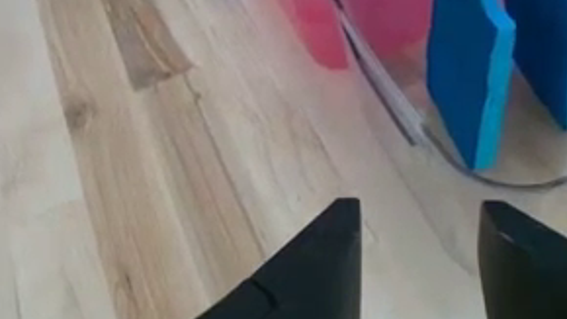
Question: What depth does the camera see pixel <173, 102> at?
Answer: 410 mm

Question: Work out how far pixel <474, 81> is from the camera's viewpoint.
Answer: 294 mm

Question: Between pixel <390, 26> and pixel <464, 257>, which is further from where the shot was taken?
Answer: Pixel <390, 26>

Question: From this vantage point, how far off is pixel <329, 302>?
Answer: 70 mm

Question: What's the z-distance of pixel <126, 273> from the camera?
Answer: 349 mm

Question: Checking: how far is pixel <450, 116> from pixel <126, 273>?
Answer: 191 mm

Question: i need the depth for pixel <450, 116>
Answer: 334 mm

